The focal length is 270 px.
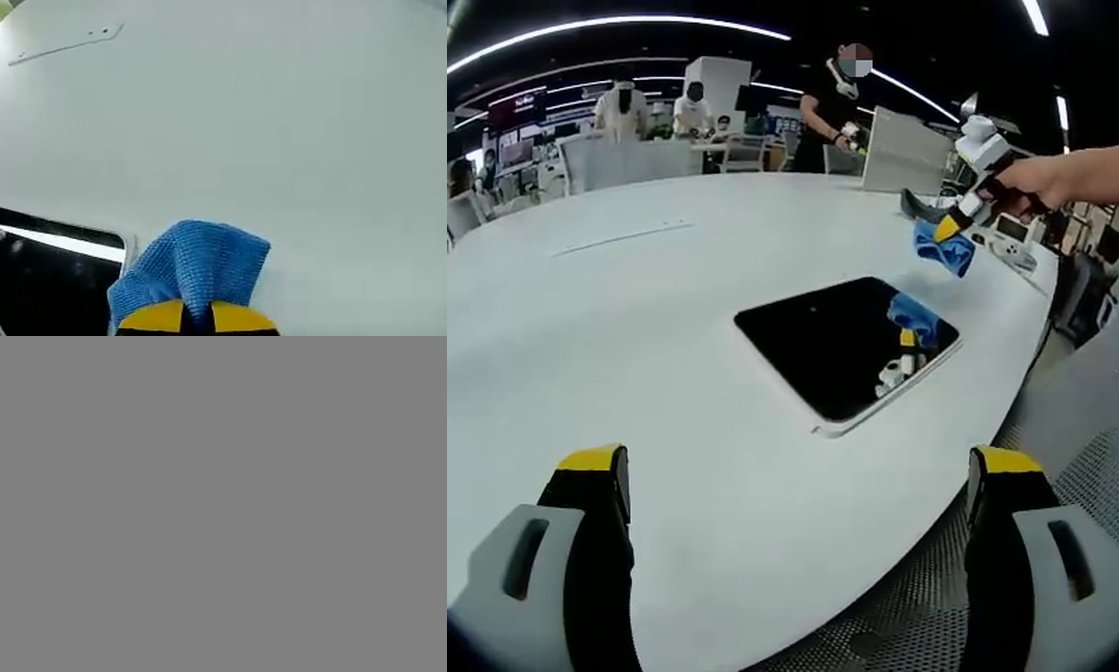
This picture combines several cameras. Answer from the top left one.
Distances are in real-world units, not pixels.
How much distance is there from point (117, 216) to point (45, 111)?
0.218 meters

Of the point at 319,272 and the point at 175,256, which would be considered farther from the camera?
the point at 319,272

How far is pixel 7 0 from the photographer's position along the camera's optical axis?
2.148 meters

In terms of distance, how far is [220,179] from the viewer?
9.40 inches

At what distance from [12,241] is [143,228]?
0.514ft

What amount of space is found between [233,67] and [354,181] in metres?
0.195

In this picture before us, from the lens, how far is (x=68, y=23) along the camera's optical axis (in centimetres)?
46.6

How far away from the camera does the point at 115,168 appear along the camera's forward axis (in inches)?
9.95

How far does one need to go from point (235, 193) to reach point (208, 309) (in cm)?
13.9

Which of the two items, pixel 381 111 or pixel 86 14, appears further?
pixel 86 14

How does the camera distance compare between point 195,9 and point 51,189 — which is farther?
point 195,9

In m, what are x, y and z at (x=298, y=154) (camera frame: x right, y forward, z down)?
(0.071, 0.248, -0.014)

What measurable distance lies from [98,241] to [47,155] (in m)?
0.143

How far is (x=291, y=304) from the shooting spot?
183 mm

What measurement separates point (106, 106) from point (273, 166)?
21.0 cm

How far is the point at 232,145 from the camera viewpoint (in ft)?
0.843

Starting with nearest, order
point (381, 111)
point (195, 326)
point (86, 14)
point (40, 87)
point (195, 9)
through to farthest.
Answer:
point (195, 326), point (381, 111), point (40, 87), point (195, 9), point (86, 14)

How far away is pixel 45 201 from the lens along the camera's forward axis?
239 millimetres

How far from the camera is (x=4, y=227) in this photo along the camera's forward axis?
221 mm

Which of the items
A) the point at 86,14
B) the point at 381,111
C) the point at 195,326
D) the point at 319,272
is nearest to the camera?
the point at 195,326

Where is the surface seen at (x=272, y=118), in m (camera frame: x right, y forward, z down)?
(0.051, 0.271, -0.051)

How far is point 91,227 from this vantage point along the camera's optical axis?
0.221 metres

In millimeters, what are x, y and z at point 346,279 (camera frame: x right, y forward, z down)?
(103, 189, 87)
